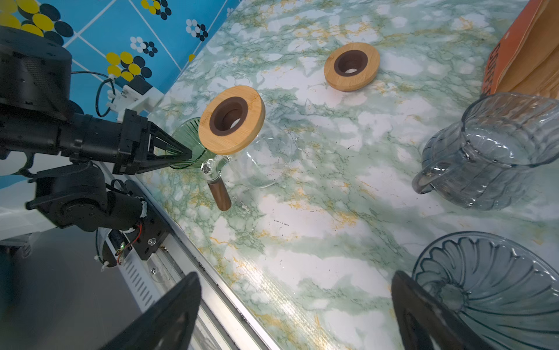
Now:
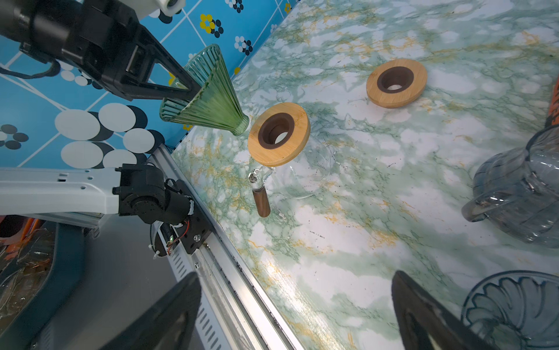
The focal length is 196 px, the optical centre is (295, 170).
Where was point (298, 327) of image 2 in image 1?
[265, 319]
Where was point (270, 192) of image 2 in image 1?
[232, 185]
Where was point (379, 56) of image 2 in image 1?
[336, 40]
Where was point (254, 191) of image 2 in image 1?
[210, 183]
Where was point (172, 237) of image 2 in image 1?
[123, 244]
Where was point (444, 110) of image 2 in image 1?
[396, 92]
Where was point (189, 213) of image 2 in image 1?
[142, 215]
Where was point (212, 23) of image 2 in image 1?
[156, 3]
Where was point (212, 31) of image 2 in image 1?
[158, 11]
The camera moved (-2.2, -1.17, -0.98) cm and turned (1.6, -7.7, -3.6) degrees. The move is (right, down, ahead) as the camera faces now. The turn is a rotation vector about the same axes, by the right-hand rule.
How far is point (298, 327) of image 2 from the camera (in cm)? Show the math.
Same point in image 1: (265, 319)
Lens distortion: small, but non-square pixels can throw off triangulation
Estimated depth ≈ 28.0 cm
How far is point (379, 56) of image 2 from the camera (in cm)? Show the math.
Same point in image 1: (336, 40)
Lens distortion: small, but non-square pixels can throw off triangulation
Estimated depth ≈ 43.1 cm
